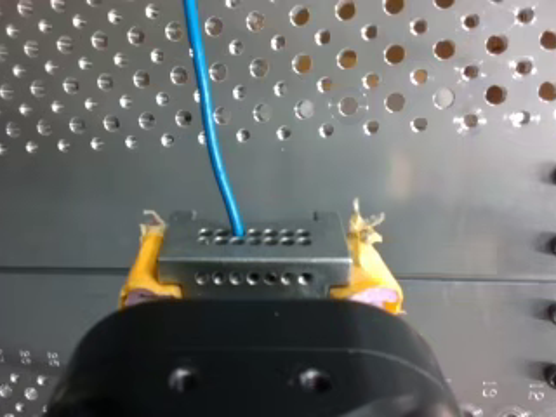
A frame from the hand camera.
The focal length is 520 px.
point (110, 26) distance to camera (mm)	253
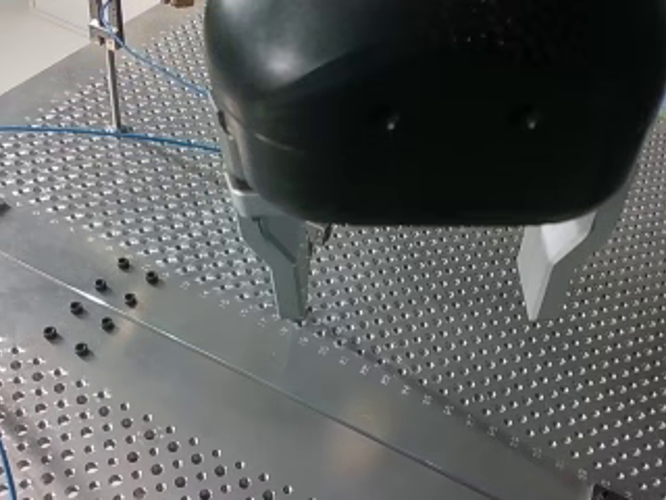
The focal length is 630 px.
point (552, 380) distance to camera (mm)	575
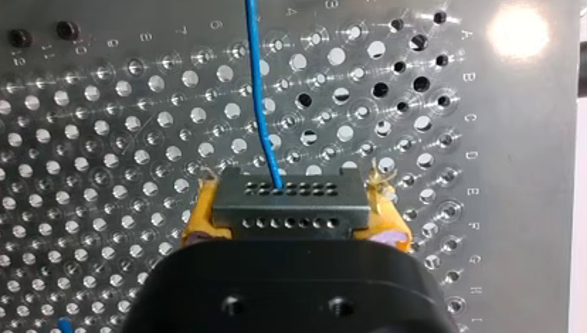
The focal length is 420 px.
point (580, 146) distance to camera (mm)	249
